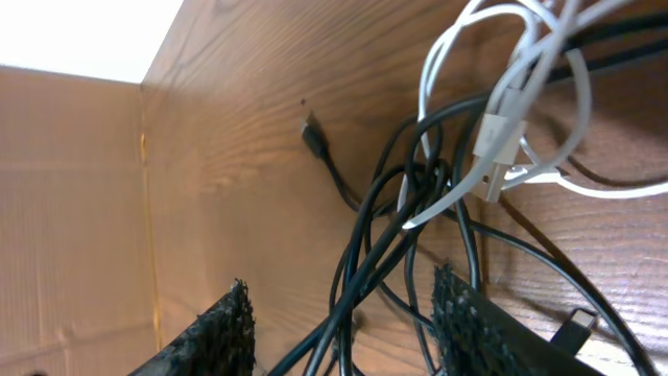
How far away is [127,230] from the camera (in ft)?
2.65

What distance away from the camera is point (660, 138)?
13.6 cm

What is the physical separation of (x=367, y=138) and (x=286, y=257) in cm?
16.6

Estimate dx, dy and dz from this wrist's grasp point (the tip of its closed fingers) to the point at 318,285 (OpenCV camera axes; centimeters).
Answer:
(-1.1, 5.8, 22.1)

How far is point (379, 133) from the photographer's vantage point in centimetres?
25.2

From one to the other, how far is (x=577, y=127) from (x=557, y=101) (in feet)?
0.05

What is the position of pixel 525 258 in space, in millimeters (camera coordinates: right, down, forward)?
(103, 38, 177)

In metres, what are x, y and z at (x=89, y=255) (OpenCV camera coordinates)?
(-0.541, 0.154, 0.751)

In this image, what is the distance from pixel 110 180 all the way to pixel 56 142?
0.13 metres

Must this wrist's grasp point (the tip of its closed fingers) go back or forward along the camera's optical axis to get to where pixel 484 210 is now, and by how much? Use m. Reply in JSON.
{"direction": "forward", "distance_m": 0.098}

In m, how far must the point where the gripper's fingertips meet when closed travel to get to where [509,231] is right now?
0.13

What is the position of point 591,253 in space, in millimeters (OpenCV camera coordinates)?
(121, 31, 155)

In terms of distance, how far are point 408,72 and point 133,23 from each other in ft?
2.08

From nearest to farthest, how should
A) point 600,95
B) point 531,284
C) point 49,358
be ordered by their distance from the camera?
point 600,95
point 531,284
point 49,358

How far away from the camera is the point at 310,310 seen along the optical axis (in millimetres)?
328

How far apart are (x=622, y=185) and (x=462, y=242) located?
0.08 m

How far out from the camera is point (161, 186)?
0.74 metres

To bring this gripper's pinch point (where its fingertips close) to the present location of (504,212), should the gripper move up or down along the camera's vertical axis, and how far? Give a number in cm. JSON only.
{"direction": "up", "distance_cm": 2.1}

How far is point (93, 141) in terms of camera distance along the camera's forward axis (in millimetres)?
787

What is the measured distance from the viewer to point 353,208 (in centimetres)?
27.3

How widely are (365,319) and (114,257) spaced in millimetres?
739

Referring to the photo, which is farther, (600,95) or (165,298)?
(165,298)

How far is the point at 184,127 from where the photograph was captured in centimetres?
60.6

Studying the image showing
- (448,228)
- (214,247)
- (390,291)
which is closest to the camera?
(448,228)

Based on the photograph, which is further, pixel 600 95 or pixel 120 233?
pixel 120 233

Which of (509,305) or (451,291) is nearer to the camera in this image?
(451,291)

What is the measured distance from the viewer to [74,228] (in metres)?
0.74
